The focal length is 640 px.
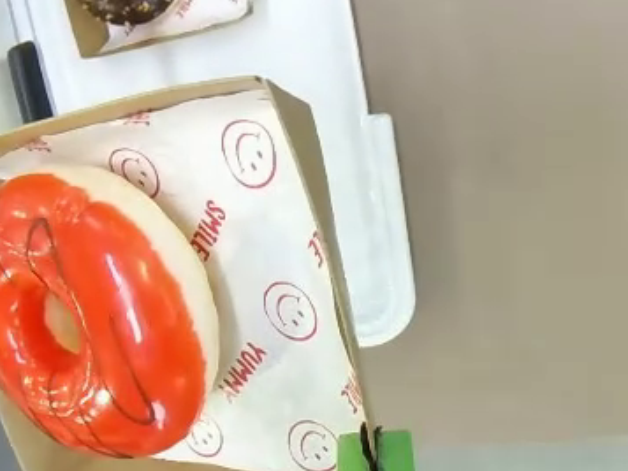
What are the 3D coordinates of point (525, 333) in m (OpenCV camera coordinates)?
(0.170, 0.077, 0.488)

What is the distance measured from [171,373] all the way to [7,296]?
0.056m

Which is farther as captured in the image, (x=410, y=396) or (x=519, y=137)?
(x=410, y=396)

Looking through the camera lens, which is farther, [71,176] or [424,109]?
[424,109]

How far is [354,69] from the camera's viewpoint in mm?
421

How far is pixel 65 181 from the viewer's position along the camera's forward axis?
0.158 m

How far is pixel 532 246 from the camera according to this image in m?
0.460

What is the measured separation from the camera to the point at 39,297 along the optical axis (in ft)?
0.566

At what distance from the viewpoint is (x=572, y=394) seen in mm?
501

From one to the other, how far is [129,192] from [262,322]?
0.163 ft

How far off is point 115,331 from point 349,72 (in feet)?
1.032

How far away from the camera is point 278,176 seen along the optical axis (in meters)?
0.154

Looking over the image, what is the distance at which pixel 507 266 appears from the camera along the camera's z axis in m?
0.471

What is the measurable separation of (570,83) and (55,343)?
1.213 feet

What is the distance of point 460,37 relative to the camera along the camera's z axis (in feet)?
1.358

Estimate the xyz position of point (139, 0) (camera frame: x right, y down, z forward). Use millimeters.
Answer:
(-121, -166, 417)

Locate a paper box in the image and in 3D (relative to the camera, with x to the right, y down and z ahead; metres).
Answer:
(275, 224), at (-0.010, -0.003, 0.159)

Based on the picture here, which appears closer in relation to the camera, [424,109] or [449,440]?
[424,109]
